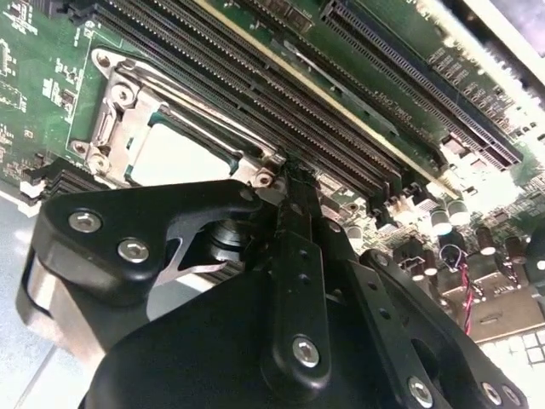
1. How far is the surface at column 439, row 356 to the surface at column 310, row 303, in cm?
Somewhere around 4.3 cm.
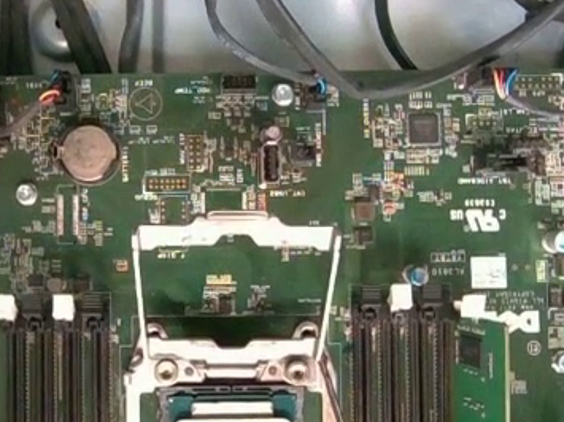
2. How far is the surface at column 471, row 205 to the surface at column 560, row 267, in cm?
Somewhere around 3.8 cm.
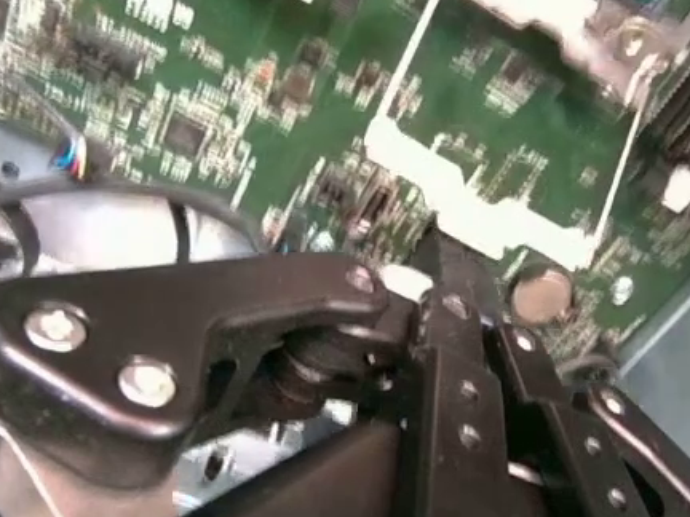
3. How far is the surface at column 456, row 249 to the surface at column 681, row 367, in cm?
Somewhere around 9.7 cm.
